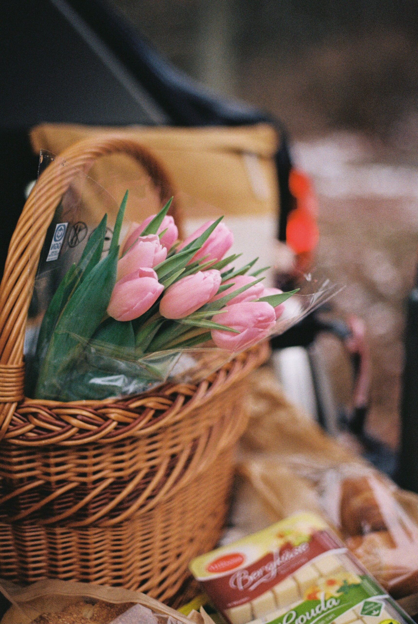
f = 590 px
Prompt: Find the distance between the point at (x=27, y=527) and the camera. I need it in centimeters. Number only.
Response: 51.0

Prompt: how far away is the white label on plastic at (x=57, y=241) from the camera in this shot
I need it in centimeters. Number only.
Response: 49.6

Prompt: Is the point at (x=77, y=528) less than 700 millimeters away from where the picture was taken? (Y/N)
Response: Y

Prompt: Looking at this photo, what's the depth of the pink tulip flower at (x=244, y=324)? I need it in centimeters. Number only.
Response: 46.8

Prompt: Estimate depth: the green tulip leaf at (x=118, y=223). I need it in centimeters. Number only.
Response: 49.9

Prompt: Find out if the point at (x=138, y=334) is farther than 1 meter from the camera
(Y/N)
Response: N

